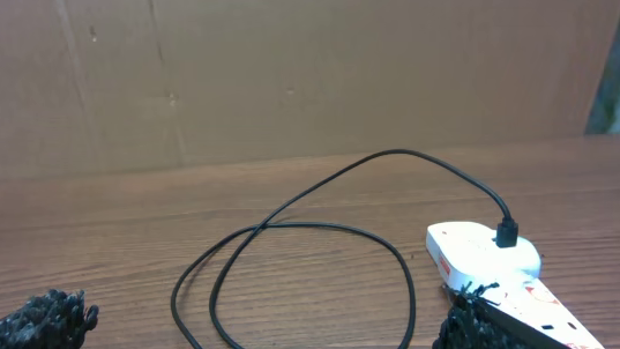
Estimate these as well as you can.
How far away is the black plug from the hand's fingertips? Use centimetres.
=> 27.2 cm
